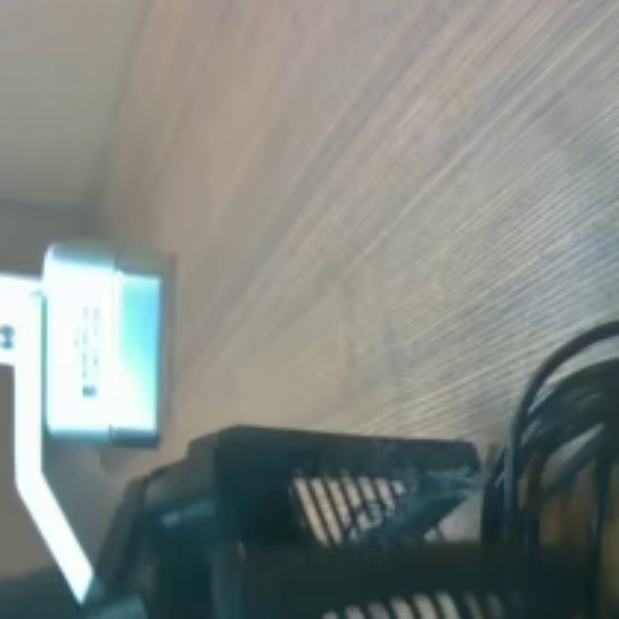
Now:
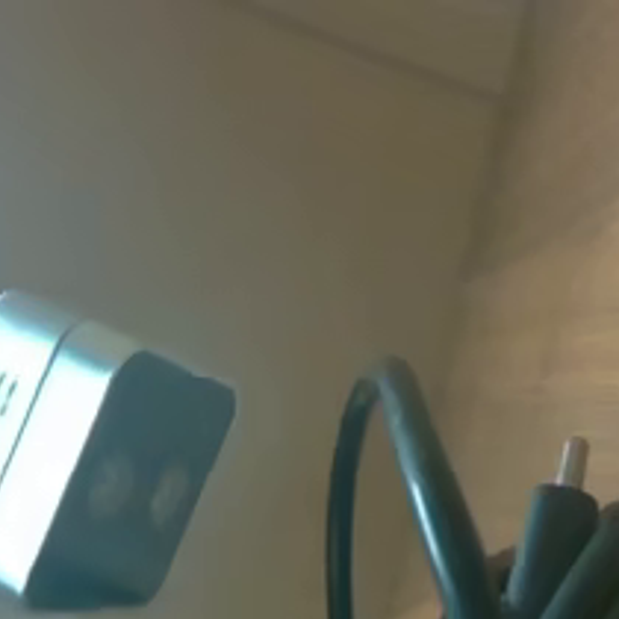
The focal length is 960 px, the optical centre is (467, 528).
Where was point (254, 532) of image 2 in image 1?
out of view
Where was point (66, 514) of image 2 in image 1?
moved
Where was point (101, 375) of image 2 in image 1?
moved
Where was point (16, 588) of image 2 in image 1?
moved
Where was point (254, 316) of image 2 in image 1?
out of view
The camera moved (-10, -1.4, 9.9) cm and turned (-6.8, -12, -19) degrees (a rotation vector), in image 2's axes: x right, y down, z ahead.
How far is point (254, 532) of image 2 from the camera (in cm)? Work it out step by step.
In image 1: out of view, so can't triangulate
Depth by eye: about 83.8 cm
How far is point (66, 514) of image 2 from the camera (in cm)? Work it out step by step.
In image 1: it moved, so can't triangulate
Depth by eye: about 13.9 cm
